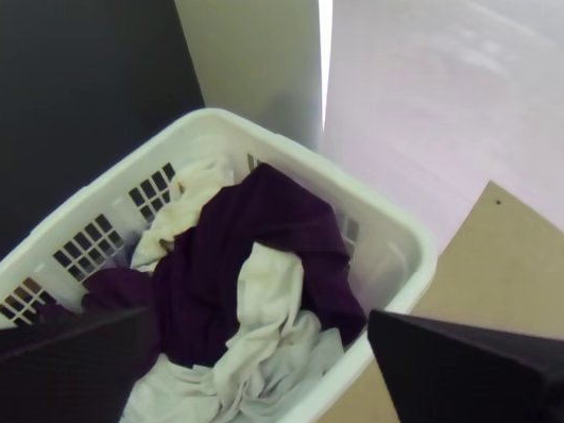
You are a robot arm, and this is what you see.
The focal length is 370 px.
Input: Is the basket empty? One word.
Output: No
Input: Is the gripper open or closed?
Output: Wide open
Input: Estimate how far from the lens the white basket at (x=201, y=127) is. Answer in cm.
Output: 53.2 cm.
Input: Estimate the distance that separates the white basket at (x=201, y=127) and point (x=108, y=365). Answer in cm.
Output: 49.2 cm.
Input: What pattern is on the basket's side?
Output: It has groups of small rectangular holes arranged in grids.
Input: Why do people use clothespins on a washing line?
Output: To stop clothes blowing away
